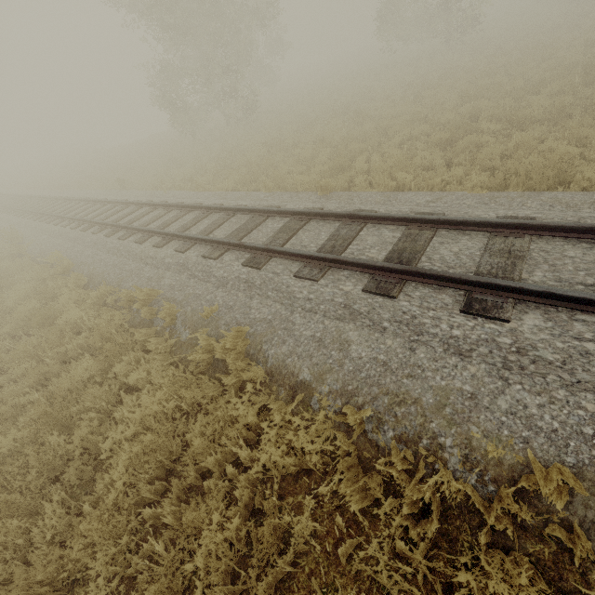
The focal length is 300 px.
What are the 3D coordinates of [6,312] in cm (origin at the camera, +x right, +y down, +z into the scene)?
(-899, 47, 917)

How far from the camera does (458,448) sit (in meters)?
2.90

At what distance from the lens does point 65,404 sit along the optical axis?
4914mm

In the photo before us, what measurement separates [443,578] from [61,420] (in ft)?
18.2

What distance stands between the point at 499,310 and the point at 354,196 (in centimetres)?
504

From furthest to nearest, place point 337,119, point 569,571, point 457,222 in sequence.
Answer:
1. point 337,119
2. point 457,222
3. point 569,571

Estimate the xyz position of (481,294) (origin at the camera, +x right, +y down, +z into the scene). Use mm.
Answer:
(2443, -43, 3959)

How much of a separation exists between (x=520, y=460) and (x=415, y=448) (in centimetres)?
93

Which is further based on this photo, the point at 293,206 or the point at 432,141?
the point at 432,141

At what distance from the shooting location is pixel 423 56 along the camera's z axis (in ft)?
81.1

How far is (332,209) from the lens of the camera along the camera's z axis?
7.18 m

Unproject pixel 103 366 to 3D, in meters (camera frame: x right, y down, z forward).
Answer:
(-3.55, 1.27, 5.44)

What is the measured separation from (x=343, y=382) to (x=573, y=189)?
6146 mm

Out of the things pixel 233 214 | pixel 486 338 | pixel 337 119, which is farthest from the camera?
pixel 337 119

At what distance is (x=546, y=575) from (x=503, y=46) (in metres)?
27.1

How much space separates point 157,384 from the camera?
4.91 metres

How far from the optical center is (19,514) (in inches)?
146

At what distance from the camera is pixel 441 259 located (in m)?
4.78

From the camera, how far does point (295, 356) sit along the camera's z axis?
4309mm

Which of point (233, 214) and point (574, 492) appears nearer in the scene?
point (574, 492)

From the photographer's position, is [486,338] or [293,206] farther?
[293,206]
